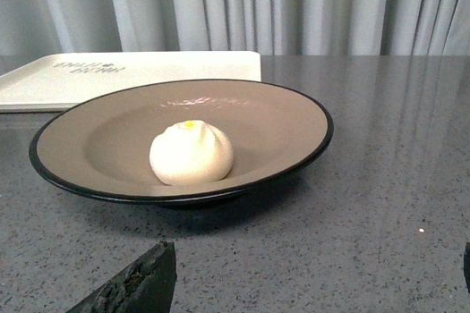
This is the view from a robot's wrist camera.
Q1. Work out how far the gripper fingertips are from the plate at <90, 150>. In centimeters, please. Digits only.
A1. 24.5

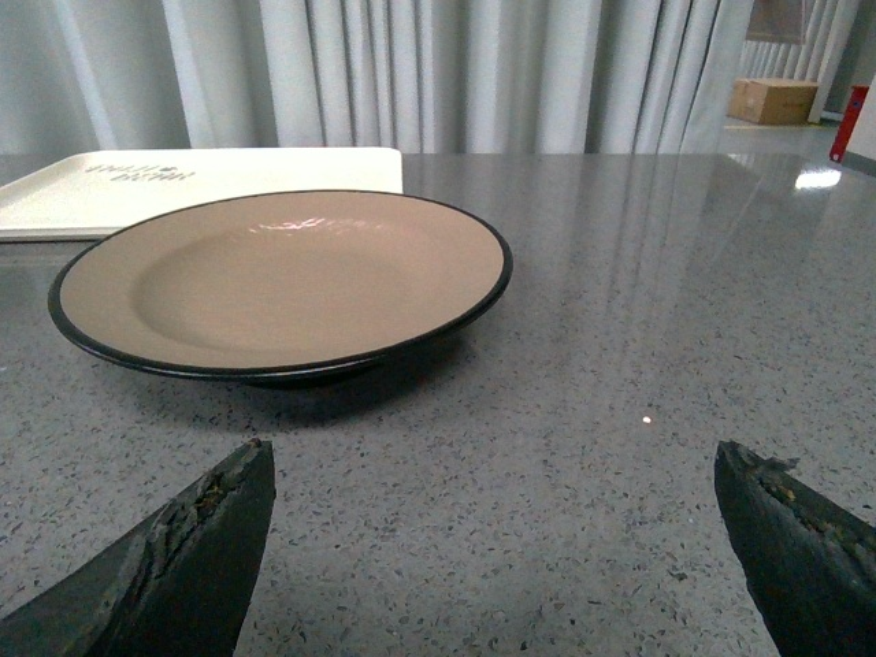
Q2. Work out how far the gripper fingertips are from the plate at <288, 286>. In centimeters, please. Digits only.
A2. 25.0

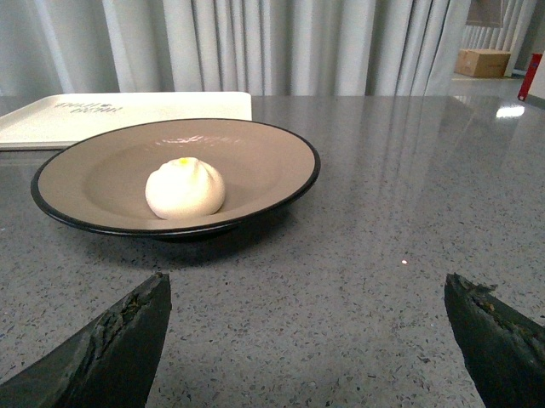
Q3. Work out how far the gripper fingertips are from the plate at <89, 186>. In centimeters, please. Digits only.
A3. 24.4

